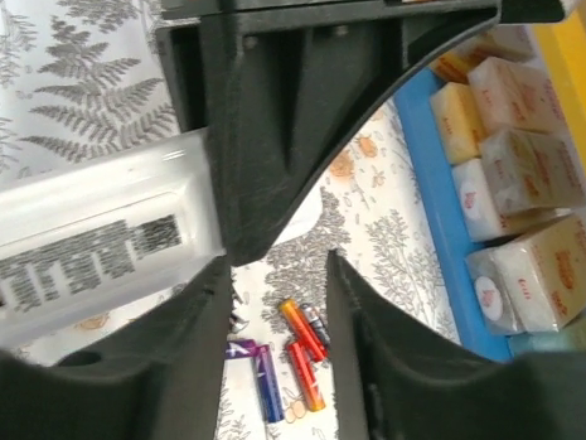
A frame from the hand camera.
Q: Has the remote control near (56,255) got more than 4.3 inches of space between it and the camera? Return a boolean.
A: True
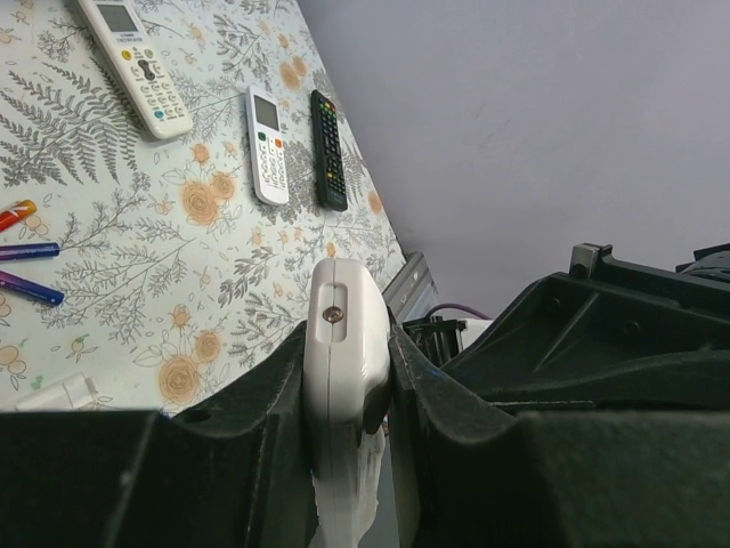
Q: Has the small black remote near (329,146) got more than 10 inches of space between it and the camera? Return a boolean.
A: True
